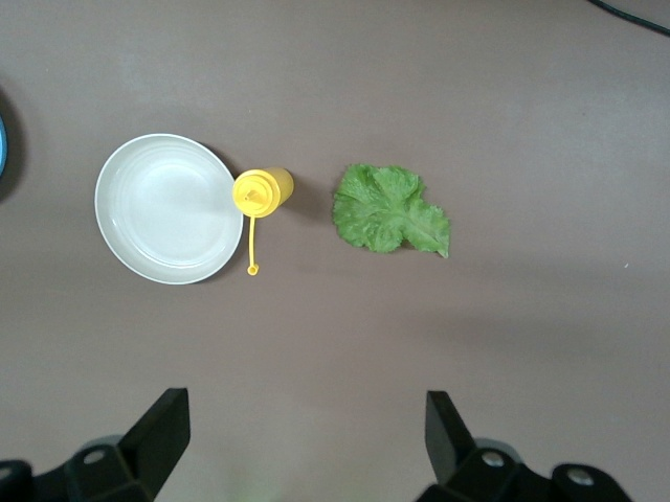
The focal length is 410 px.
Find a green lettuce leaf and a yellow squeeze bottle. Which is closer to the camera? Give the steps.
Green lettuce leaf: at (380, 209), depth: about 52.5 cm
Yellow squeeze bottle: at (262, 190), depth: about 38.7 cm
Compare the depths: 38.7 < 52.5
Answer: yellow squeeze bottle
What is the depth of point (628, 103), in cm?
48.7
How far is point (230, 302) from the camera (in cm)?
57.8
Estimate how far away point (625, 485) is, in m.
0.612
